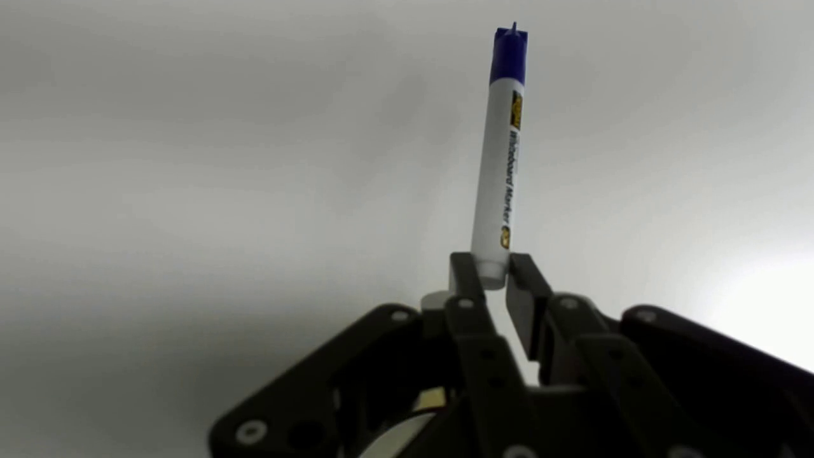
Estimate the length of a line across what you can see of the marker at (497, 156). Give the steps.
Real span ≈ 1.4 cm
Edges: (481, 155), (517, 158)
Apparent span = √((517 - 481)² + (158 - 155)²) = 36 px
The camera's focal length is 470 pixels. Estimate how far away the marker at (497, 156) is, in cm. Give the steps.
Depth = focal length · real span / apparent span = 470 · 1.4 / 36 = 18.3 cm
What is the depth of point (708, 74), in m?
0.35
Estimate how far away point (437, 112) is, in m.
0.29
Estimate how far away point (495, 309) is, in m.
0.31
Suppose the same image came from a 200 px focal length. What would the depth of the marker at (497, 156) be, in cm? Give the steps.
Depth = focal length · real span / apparent span = 200 · 1.4 / 36 = 7.8 cm
